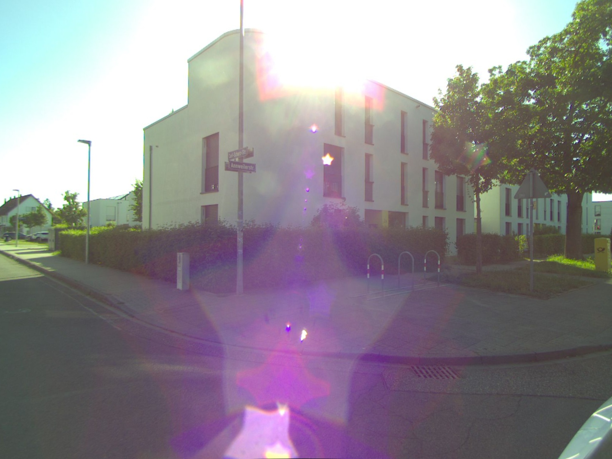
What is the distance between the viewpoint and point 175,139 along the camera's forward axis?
18244 mm

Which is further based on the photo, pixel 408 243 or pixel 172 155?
pixel 172 155

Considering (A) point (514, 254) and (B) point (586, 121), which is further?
(A) point (514, 254)

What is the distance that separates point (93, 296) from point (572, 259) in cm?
1940

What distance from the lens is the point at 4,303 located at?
790cm

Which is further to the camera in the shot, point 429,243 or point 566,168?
point 566,168

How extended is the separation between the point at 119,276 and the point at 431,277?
9.45 metres

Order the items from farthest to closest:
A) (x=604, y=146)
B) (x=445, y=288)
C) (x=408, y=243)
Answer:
(x=604, y=146)
(x=408, y=243)
(x=445, y=288)

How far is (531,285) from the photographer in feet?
31.9

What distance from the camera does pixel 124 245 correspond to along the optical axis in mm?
14142

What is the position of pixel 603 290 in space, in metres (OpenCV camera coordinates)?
(7.73, 1.52, 10.00)

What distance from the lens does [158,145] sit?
19.8 meters

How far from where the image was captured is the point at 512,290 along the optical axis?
9435 mm

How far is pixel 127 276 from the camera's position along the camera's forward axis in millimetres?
11755

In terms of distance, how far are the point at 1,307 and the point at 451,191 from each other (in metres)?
24.3

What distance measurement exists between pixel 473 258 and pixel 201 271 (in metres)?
12.8

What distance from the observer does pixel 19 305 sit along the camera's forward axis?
7.63 metres

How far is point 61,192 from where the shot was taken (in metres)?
36.0

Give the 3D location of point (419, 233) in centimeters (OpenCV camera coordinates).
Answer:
(425, 14, 1427)

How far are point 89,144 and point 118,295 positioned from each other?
11.6 meters

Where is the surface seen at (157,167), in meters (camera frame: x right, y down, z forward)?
(-7.79, -3.12, 19.79)

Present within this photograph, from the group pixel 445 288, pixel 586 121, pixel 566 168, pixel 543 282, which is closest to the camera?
pixel 445 288

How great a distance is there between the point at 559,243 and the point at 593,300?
1947cm
